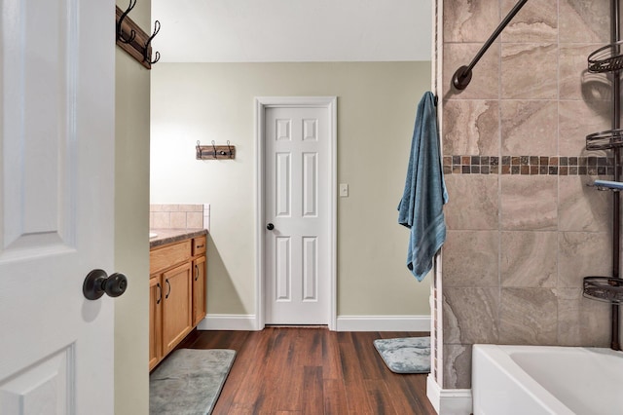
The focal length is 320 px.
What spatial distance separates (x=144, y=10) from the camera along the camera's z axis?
119 centimetres

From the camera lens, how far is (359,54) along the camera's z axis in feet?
9.05

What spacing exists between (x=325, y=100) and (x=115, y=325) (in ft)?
7.90

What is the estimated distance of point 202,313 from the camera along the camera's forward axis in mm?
2809

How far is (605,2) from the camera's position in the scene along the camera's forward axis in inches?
63.1

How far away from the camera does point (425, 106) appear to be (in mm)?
1692

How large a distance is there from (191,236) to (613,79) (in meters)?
2.77

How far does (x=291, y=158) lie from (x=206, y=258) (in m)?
1.19

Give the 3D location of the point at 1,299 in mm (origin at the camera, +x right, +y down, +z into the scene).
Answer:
(-477, 142, 492)

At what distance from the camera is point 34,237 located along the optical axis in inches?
22.1

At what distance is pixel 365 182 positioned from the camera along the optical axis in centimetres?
288

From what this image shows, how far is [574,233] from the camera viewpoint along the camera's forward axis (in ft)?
5.24

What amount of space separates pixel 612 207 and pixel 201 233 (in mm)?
2717

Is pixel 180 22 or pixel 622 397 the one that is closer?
pixel 622 397

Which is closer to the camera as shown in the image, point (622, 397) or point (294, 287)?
point (622, 397)

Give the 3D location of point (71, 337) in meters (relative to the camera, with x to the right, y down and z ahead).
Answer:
(-0.47, 0.26, 0.63)

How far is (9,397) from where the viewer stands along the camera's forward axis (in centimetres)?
51

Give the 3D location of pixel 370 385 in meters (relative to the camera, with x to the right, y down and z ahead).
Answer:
(0.36, 1.10, 1.98)

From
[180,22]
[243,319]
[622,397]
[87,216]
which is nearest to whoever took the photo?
[87,216]

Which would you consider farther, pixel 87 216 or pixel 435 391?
pixel 435 391

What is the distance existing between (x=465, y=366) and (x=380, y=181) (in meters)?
1.64

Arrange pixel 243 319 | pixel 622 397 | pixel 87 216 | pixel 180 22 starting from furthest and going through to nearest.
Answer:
pixel 243 319 > pixel 180 22 > pixel 622 397 > pixel 87 216

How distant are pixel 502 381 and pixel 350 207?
5.76 ft
